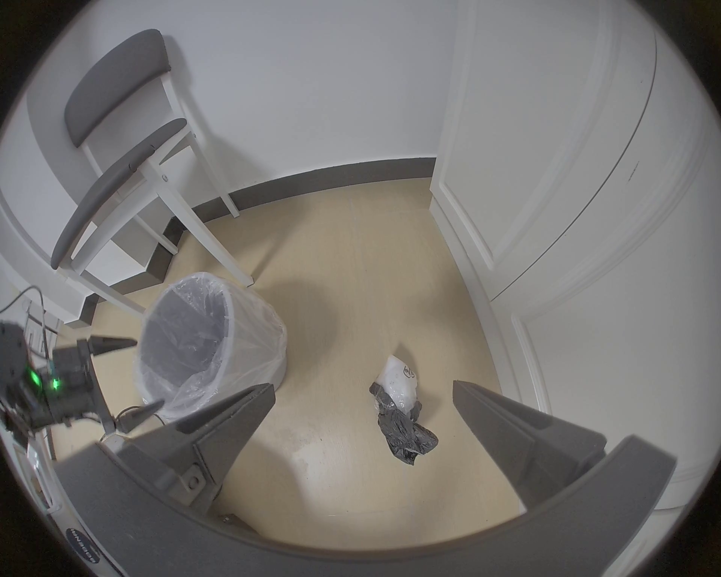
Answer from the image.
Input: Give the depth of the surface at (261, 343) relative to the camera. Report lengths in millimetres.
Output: 278
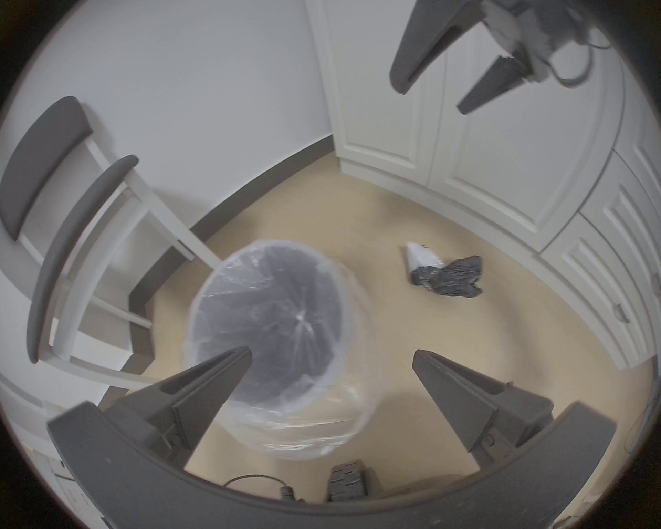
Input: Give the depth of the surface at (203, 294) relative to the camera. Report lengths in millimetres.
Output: 227
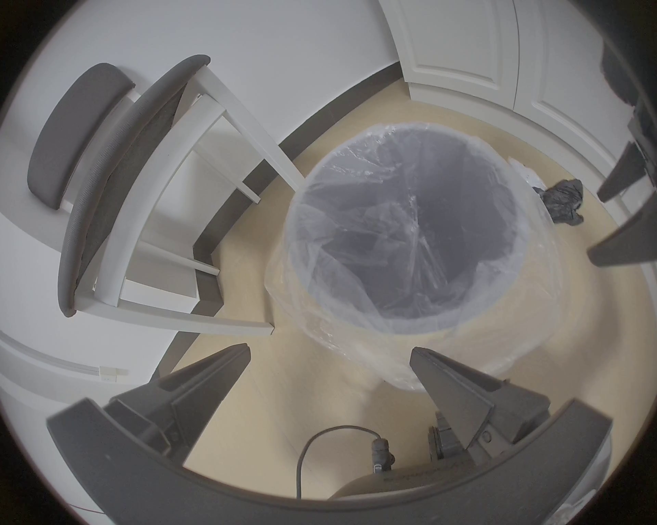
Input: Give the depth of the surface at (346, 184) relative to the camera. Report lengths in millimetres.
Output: 202
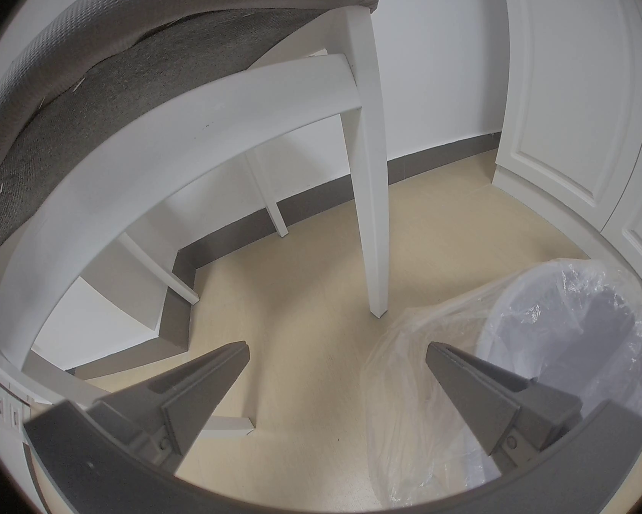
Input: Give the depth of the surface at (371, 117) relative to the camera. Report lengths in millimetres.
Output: 119
